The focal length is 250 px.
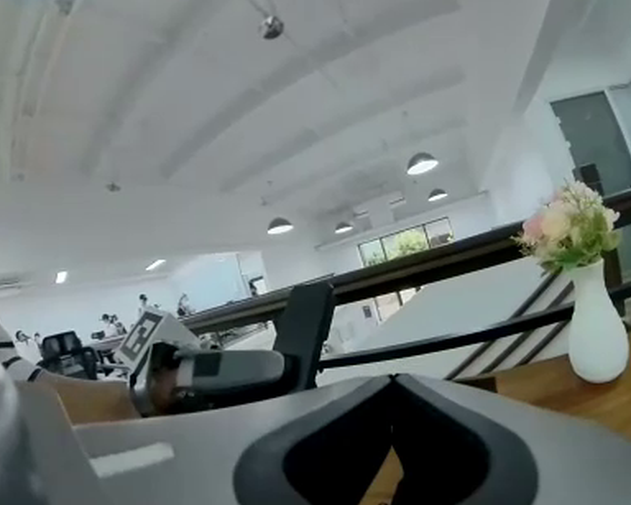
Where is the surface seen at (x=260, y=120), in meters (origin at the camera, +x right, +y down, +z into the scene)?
(-0.931, -2.011, 3.774)

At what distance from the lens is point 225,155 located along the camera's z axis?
4.40 metres

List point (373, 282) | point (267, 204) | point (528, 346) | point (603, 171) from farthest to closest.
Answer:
1. point (267, 204)
2. point (603, 171)
3. point (528, 346)
4. point (373, 282)

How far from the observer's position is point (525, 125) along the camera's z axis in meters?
2.14

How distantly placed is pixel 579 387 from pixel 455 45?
410.0 cm

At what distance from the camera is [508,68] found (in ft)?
5.28

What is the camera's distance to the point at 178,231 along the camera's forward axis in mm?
5004

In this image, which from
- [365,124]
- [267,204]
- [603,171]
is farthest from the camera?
[267,204]

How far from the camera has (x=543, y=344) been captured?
128.8 cm

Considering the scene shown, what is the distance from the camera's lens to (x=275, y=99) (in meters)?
3.40

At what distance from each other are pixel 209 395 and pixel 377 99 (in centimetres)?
433.0

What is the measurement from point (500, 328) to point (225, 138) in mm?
4518

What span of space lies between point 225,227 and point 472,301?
501.3 cm

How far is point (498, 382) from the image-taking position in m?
0.36

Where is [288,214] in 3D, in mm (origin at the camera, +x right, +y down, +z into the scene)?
(-623, -846, 5780)

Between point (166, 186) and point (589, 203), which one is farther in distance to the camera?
point (166, 186)

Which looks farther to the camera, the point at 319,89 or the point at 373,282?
the point at 319,89

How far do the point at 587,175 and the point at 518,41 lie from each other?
126.5 cm

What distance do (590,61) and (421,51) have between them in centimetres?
229.7

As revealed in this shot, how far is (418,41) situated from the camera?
2.53m

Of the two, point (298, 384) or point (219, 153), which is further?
point (219, 153)

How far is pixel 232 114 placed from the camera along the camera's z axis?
3.58 metres

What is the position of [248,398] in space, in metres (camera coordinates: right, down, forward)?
(-0.056, 0.110, 0.183)
